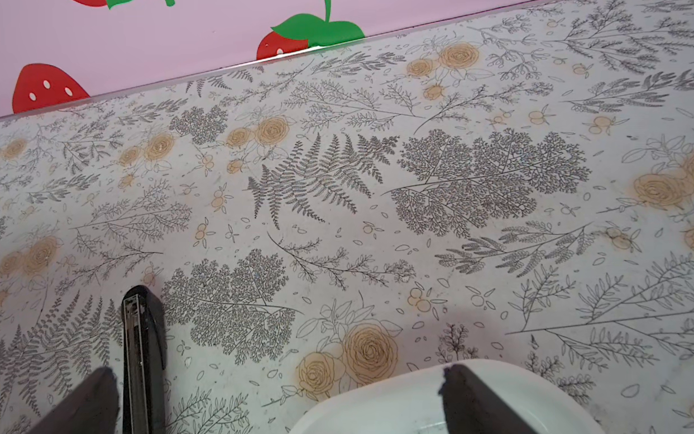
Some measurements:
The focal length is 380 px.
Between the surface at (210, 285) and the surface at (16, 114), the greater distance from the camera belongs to the surface at (16, 114).
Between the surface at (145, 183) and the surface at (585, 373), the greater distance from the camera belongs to the surface at (145, 183).
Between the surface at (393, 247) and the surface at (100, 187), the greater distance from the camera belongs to the surface at (100, 187).
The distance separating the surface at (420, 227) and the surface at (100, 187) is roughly 36.4 cm.
